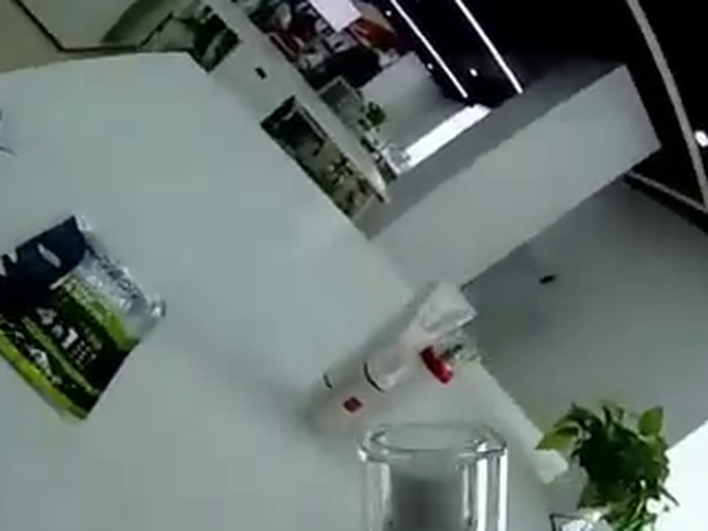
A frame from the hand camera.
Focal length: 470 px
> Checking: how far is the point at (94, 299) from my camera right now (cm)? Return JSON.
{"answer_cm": 30}
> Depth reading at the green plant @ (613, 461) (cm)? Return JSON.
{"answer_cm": 92}
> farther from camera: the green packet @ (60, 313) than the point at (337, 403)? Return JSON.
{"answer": false}
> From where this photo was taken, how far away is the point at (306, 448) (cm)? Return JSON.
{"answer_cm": 39}
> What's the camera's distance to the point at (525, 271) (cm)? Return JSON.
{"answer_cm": 354}
